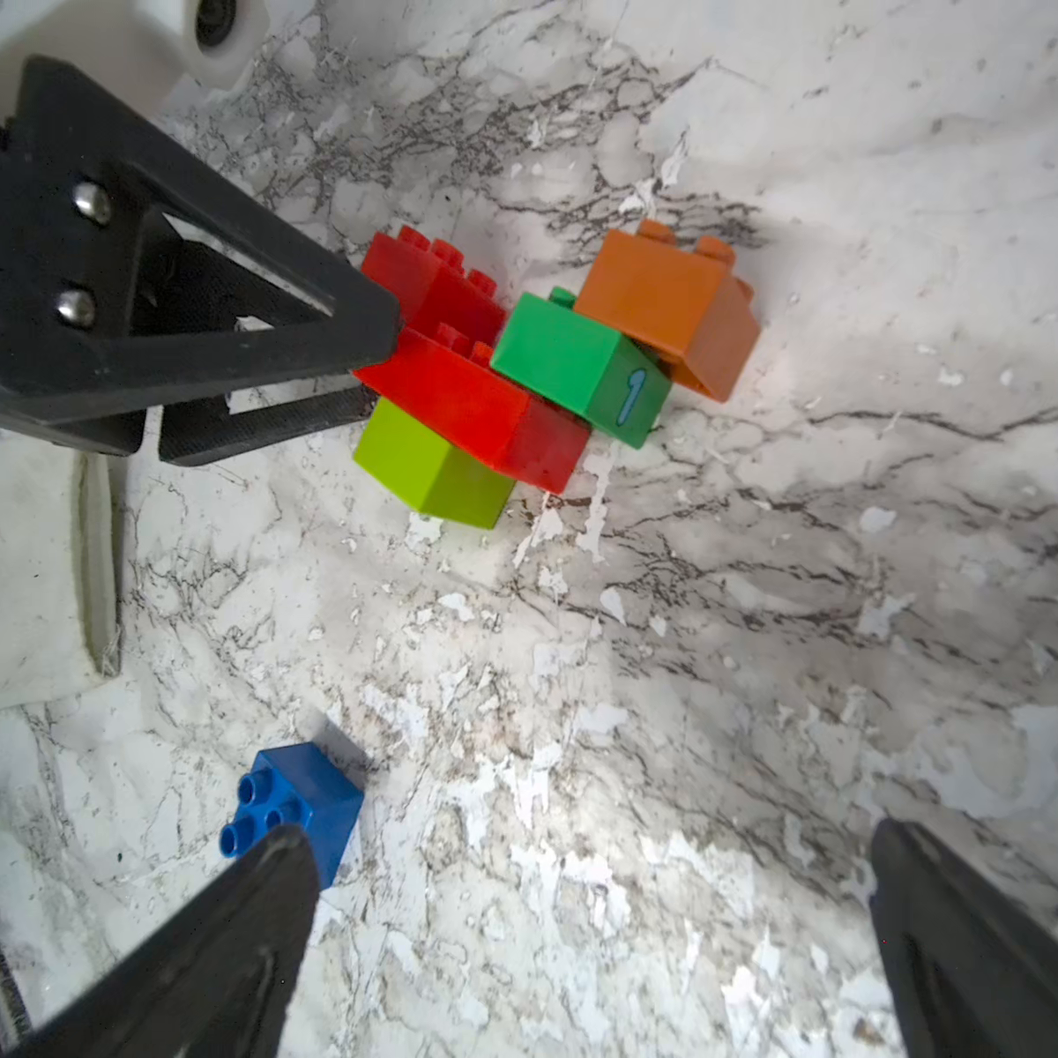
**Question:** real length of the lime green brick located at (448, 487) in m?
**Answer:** 0.043 m

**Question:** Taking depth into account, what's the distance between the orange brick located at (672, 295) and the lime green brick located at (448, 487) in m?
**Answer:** 0.072 m

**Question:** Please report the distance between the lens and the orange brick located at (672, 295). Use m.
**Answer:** 0.126 m

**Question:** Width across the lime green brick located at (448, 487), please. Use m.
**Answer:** 0.019 m

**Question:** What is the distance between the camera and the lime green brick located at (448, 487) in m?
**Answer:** 0.156 m

